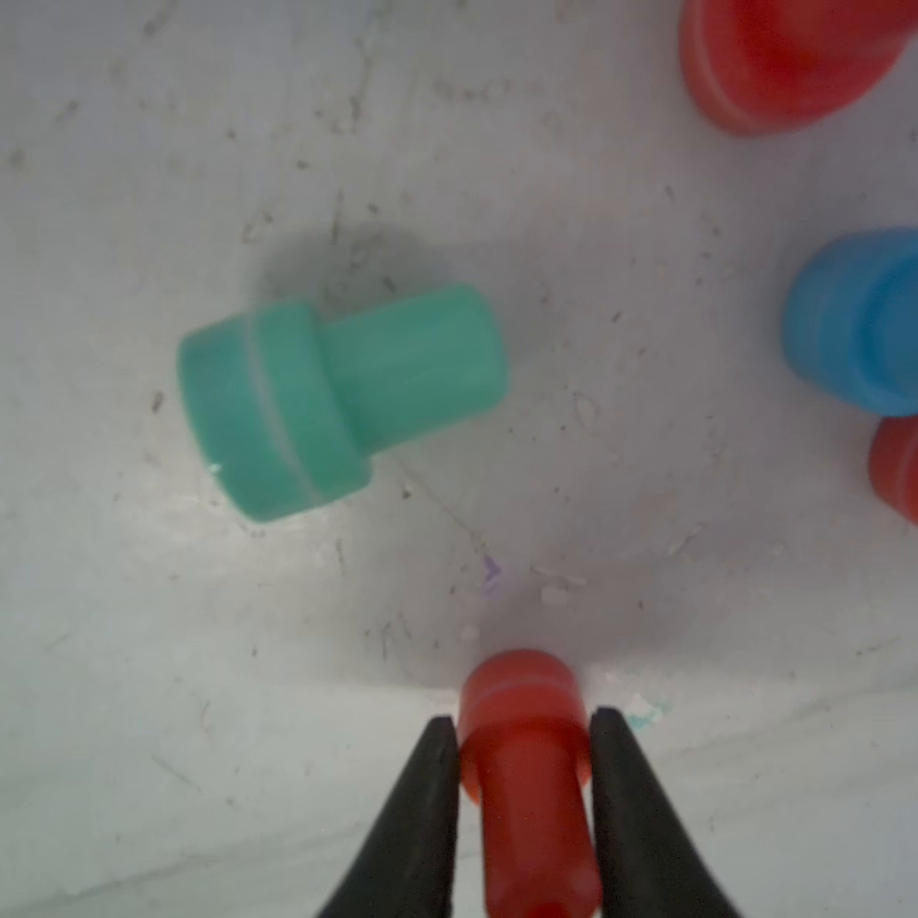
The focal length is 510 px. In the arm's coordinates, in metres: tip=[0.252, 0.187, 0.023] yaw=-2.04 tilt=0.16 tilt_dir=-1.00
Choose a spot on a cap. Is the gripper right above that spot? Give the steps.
Cap: pixel (522, 667)
Going straight down, the gripper lands at: (524, 740)
Error right in the image ~ 0.001 m
Error up in the image ~ 0.007 m
Image right, in the arm's axes = (cos(yaw), sin(yaw)) = (cos(-2.04), sin(-2.04)) = (-0.452, -0.892)
Image up, in the arm's axes = (-sin(yaw), cos(yaw)) = (0.892, -0.452)
Move = error right * image right + error up * image up = 0.001 * (-0.452, -0.892) + 0.007 * (0.892, -0.452) = (0.006, -0.004) m
Goal = tip + move = (0.252, 0.187) + (0.006, -0.004) = (0.258, 0.183) m
Length of the move = sqrt(0.006**2 + (-0.004)**2) = 0.007 m
Lined up (within 0.02 m)? 0.007 < 0.02, so yes
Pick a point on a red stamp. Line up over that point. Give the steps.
Red stamp: pixel (522, 764)
Going straight down, the gripper lands at: (524, 740)
Error right in the image ~ -0.001 m
Error up in the image ~ 0.007 m, ignoring height (the point only appears below the landing spot because of the viewpoint)
Image right, in the arm's axes = (cos(yaw), sin(yaw)) = (cos(-2.04), sin(-2.04)) = (-0.452, -0.892)
Image up, in the arm's axes = (-sin(yaw), cos(yaw)) = (0.892, -0.452)
Move = error right * image right + error up * image up = -0.001 * (-0.452, -0.892) + 0.007 * (0.892, -0.452) = (0.007, -0.002) m
Goal = tip + move = (0.252, 0.187) + (0.007, -0.002) = (0.259, 0.185) m
Length of the move = sqrt(0.007**2 + (-0.002)**2) = 0.007 m
Lined up before moving (within 0.02 m)? 0.007 < 0.02, so yes
